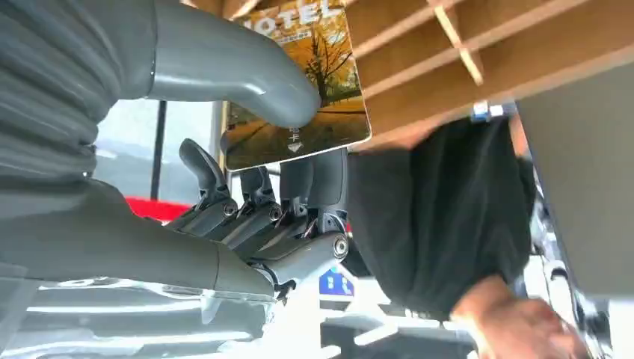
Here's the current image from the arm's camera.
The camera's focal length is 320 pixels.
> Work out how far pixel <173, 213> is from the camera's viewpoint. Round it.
72 cm
